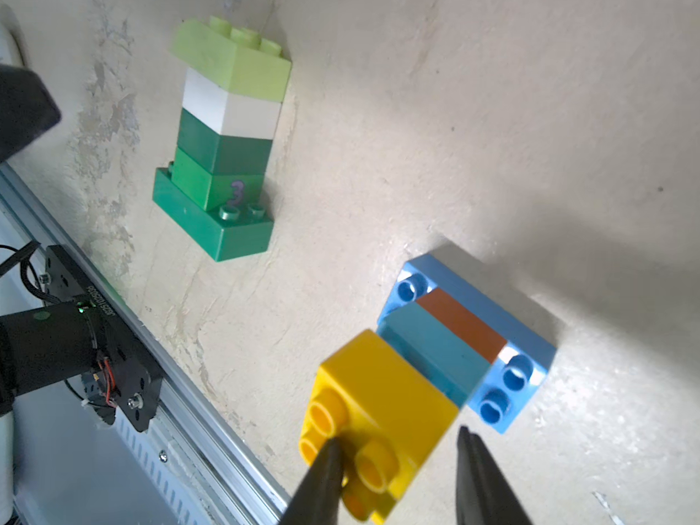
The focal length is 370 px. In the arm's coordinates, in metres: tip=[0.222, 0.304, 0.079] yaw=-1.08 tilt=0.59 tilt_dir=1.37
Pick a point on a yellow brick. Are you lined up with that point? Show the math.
Yellow brick: pixel (377, 403)
Spot straight below the gripper: (405, 464)
Error right in the image ≈ -0.002 m
Error up in the image ≈ 0.019 m
Image right, in the arm's axes = (cos(yaw), sin(yaw)) = (cos(-1.08), sin(-1.08)) = (0.471, -0.882)
Image up, in the arm's axes = (-sin(yaw), cos(yaw)) = (0.882, 0.471)
Move = error right × image right + error up × image up = -0.002 × (0.471, -0.882) + 0.019 × (0.882, 0.471) = (0.016, 0.011) m
Target = tip + move = (0.222, 0.304) + (0.016, 0.011) = (0.238, 0.315) m
Length of the move = √(0.016² + 0.011²) = 0.019 m
Lined up (within 0.02 m)? 0.019 < 0.02, so yes
